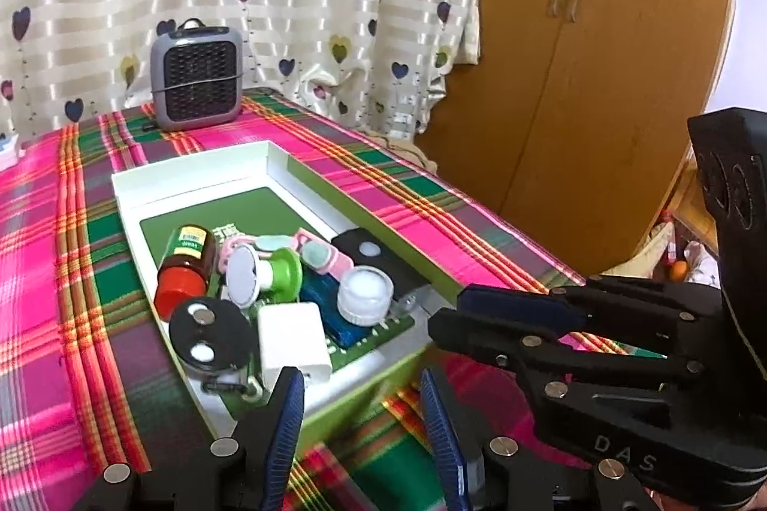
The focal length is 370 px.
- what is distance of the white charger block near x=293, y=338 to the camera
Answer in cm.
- Approximately 17.3 centimetres.
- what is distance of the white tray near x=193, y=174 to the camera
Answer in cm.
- Approximately 28.2 centimetres.
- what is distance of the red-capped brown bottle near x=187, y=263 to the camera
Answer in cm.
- Approximately 18.3 centimetres.
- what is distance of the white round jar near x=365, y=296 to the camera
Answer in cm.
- Approximately 18.1 centimetres.
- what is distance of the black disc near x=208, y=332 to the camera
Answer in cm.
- Approximately 16.0 centimetres.
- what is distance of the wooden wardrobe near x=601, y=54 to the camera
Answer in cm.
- Approximately 60.2 centimetres.
